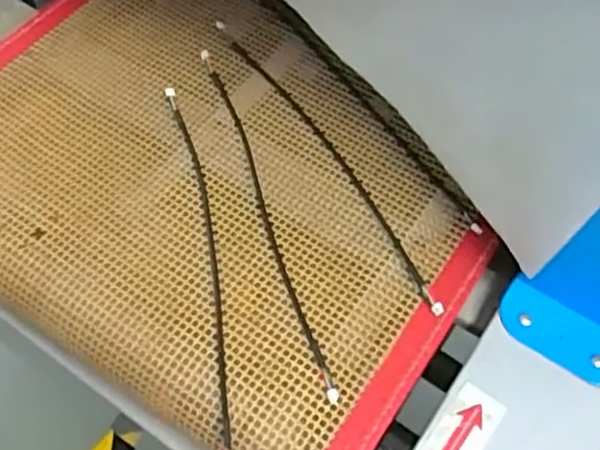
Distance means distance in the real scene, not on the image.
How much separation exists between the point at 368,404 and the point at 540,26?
0.21 meters

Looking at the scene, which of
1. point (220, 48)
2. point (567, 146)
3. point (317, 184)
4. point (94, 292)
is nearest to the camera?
point (567, 146)

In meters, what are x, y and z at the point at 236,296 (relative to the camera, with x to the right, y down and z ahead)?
(-0.039, 0.043, 0.435)

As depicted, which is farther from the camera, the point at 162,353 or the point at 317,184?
the point at 317,184

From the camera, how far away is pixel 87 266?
1.473 ft

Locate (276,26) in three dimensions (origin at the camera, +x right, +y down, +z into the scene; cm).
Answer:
(-1.9, -15.8, 56.9)

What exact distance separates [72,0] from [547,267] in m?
0.42

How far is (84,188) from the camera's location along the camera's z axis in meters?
0.49

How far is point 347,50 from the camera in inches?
18.68

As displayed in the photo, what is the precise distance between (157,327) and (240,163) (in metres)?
0.14

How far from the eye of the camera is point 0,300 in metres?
0.45

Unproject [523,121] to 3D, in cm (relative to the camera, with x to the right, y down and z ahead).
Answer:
(11.6, -5.4, 37.8)

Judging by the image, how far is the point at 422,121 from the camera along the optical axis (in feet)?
1.48

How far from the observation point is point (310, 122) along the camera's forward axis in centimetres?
52.5

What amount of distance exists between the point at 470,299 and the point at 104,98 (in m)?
0.29

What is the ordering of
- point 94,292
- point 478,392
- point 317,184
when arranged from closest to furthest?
point 478,392
point 94,292
point 317,184

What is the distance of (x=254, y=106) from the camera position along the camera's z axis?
529 mm

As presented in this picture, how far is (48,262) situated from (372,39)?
0.25 metres

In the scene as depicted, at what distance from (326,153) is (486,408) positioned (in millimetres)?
204

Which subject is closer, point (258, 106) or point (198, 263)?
point (198, 263)

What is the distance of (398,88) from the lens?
1.507ft

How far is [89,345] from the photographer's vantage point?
16.88 inches
